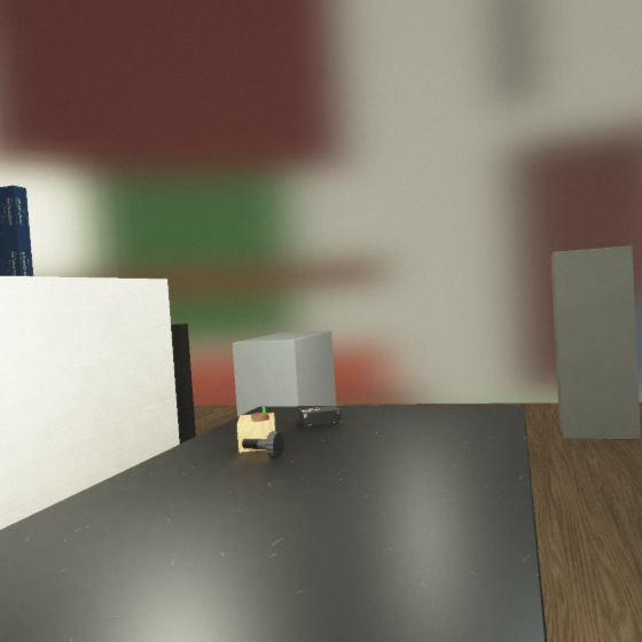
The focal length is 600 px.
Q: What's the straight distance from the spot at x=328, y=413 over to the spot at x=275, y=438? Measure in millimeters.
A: 293 millimetres
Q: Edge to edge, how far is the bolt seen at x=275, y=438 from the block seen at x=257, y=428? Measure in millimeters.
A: 25 millimetres
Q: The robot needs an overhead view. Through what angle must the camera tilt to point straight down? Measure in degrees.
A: 88 degrees
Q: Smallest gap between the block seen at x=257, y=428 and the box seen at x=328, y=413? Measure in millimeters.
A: 114 millimetres
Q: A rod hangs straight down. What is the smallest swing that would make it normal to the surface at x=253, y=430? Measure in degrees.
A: 90 degrees
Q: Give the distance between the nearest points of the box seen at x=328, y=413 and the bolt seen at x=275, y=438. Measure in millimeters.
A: 229 millimetres
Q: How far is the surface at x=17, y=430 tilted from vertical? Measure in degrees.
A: 0 degrees
